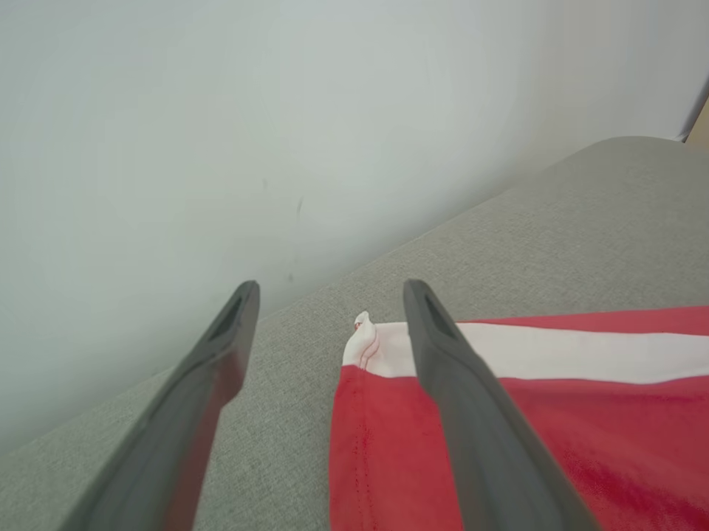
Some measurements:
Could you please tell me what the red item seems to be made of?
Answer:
It seems to be made of fabric.
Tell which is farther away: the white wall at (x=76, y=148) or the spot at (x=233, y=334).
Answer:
the white wall at (x=76, y=148)
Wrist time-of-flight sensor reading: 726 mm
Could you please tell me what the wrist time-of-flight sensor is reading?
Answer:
The wrist time-of-flight sensor reads 726 mm.
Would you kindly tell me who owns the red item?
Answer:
Sorry, I can't tell from the photo.
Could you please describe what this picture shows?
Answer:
Two dark gripper fingers reach over a grey, fabric-like surface beside a pale wall, with a red cloth bearing a white stripe lying on the surface.
